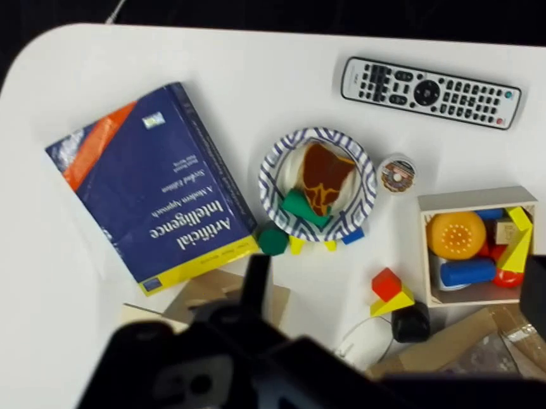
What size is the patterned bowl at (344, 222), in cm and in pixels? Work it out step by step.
True size ≈ 14.9 cm
Opposite edges: (258, 184), (376, 184)
Size in the image = 376 − 258 = 118 px
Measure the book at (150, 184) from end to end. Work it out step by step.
True size ≈ 23.5 cm
Opposite edges: (111, 113), (199, 274)
Size in the image = √((199 − 111)² + (274 − 113)²) = 183 px
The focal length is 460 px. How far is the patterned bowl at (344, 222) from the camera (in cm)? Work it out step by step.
Distance = focal length × true size ÷ size in the image = 460 × 14.9 ÷ 118 = 58.1 cm
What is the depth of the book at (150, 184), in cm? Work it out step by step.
Distance = focal length × true size ÷ size in the image = 460 × 23.5 ÷ 183 = 59.1 cm
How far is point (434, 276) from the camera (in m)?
0.614
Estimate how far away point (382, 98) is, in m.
0.557
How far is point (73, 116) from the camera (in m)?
0.639
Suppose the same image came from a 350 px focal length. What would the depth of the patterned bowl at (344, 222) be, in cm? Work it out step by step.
Distance = focal length × true size ÷ size in the image = 350 × 14.9 ÷ 118 = 44.2 cm
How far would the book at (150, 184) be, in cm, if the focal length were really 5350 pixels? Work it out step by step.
Distance = focal length × true size ÷ size in the image = 5350 × 23.5 ÷ 183 = 687.0 cm
